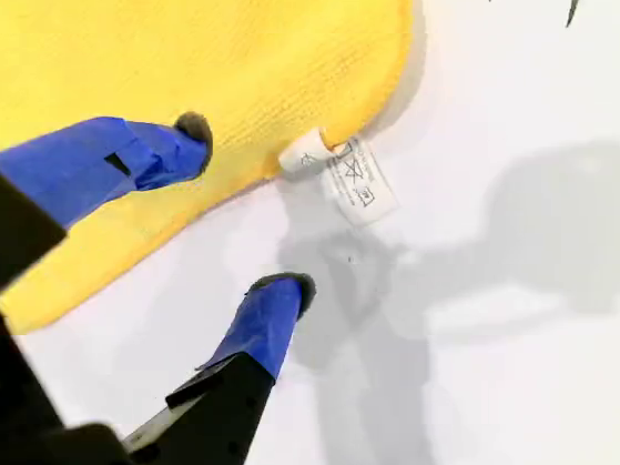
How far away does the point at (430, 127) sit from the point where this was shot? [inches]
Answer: 8.1 inches
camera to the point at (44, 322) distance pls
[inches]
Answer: 12.0 inches
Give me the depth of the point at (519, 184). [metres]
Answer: 0.193 metres
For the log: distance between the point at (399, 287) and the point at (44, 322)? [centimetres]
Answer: 21.6 centimetres
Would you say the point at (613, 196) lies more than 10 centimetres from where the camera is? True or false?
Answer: true
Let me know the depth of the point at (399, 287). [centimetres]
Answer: 21.8 centimetres
